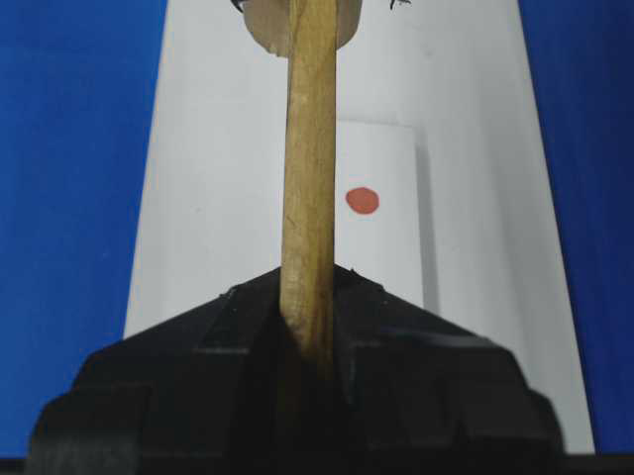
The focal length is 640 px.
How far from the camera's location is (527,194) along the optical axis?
0.363 meters

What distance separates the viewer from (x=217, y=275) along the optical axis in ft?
1.076

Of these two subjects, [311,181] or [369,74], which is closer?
[311,181]

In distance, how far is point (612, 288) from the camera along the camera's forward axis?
1.111 feet

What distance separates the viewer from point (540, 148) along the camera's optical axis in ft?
1.237

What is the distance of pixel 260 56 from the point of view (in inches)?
15.64

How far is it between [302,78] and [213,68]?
0.273m

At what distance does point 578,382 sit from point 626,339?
0.116 ft

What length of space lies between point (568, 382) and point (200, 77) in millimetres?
265

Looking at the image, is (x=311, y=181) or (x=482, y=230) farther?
(x=482, y=230)

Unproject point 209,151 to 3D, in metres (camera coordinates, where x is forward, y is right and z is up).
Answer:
(0.360, -0.058, 0.053)

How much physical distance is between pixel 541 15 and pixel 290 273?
36.2 cm

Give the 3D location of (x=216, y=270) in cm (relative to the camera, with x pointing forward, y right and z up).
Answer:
(32.9, -4.9, -1.2)

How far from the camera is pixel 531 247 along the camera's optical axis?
34.9 cm

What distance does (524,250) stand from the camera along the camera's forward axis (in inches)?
13.71

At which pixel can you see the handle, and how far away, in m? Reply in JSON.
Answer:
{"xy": [308, 148], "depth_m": 0.129}

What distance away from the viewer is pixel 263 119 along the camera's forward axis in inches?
14.65
